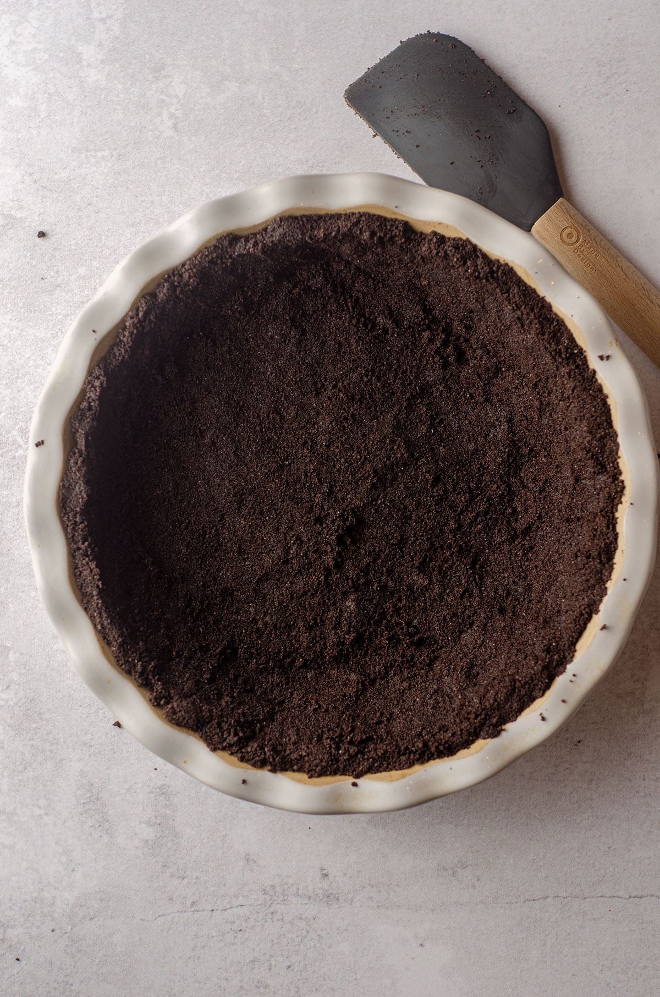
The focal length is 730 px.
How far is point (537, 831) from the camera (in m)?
0.322
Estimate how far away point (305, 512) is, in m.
0.301
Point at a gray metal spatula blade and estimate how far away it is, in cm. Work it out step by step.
Position in the image: (460, 126)
Edge pixels: (380, 62), (553, 201)
Size in the image = √((553 − 380)² + (201 − 62)²) = 222 px
Physical size ≈ 9.7 cm
Distance = focal length × physical size ÷ size in the image = 730 × 9.7 ÷ 222 = 31.9 cm
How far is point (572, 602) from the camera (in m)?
0.287
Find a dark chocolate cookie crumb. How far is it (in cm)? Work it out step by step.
Position in the image: (344, 497)
Edge pixels: (304, 772), (380, 217)
Size in the image = √((380 − 304)² + (772 − 217)²) = 560 px
Physical size ≈ 22.9 cm
Distance = focal length × physical size ÷ size in the image = 730 × 22.9 ÷ 560 = 29.9 cm
